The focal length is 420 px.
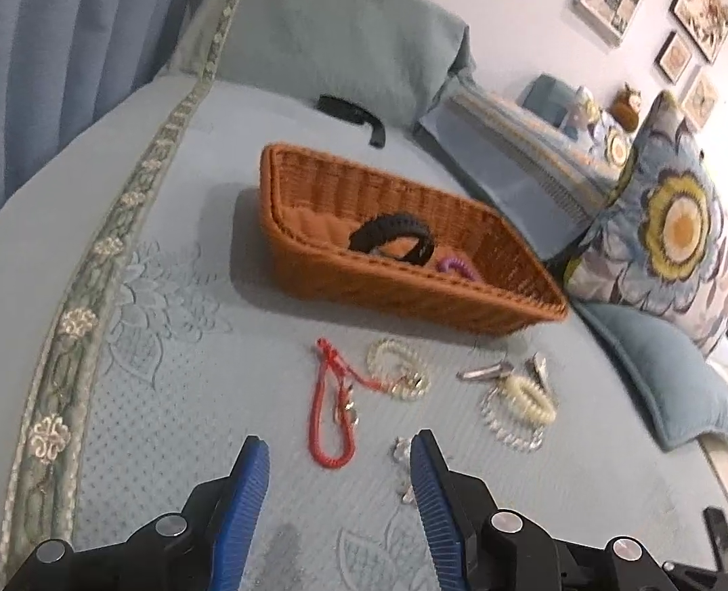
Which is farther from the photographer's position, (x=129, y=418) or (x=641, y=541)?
(x=641, y=541)

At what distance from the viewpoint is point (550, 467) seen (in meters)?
0.284

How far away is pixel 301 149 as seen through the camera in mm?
400

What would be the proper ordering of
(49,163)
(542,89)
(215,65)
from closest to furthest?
(49,163) < (215,65) < (542,89)

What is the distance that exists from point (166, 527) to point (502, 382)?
0.305m

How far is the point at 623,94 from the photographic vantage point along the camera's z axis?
4.723 ft

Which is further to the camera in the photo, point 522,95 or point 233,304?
point 522,95

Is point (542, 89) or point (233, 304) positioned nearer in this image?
point (233, 304)

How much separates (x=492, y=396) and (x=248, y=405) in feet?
0.643

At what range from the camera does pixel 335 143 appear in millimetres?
744

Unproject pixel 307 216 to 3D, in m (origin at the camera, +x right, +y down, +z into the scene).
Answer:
(-0.055, -0.079, 0.408)

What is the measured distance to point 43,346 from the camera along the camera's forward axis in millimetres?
194

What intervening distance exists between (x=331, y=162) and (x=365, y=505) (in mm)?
326

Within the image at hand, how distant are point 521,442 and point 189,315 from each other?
0.854ft

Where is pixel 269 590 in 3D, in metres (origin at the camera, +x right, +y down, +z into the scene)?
(-0.042, 0.133, 0.150)

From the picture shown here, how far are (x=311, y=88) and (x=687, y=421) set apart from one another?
1157 mm

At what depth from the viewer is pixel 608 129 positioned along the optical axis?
126.0 cm

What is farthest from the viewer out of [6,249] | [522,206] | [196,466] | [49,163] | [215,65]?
[215,65]

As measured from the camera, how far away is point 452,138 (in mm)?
1060

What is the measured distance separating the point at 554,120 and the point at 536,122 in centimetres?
53.9

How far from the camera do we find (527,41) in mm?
1279

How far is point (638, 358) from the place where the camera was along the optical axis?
510 mm

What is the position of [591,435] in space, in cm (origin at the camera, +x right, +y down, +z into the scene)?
(22.1, 12.8, 34.0)
